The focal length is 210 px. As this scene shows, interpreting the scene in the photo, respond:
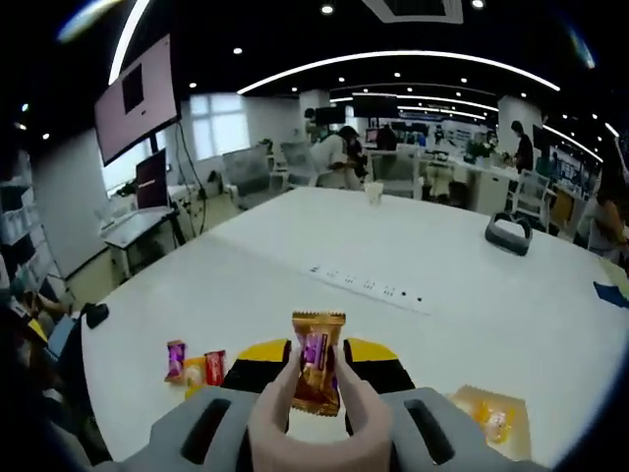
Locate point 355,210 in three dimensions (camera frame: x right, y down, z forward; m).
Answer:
(0.137, -0.119, 0.744)

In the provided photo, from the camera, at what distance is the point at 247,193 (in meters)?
2.058

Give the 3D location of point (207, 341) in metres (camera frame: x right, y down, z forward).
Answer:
(-0.189, 0.169, 0.296)

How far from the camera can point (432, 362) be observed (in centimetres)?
23.3

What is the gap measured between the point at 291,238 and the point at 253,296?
24.0 cm

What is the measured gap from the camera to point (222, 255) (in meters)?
0.550

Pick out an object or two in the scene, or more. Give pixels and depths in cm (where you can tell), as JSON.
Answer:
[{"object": "white table", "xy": [423, 257], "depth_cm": 46.1}, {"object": "recessed socket strip", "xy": [369, 285], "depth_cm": 39.9}, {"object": "container", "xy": [519, 439]}]

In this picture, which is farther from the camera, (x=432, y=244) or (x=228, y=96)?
(x=228, y=96)

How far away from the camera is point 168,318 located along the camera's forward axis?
0.337 metres

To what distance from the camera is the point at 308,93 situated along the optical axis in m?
5.035

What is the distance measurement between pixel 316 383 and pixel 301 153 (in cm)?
220.9

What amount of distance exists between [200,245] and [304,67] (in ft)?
13.952

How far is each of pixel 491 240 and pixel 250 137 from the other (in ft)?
18.533

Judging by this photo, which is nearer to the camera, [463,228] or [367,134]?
[463,228]

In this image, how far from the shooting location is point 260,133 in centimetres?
499.1

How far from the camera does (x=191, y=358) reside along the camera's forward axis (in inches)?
9.77

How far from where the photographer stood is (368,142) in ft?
8.512

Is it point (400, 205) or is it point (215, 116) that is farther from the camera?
point (215, 116)
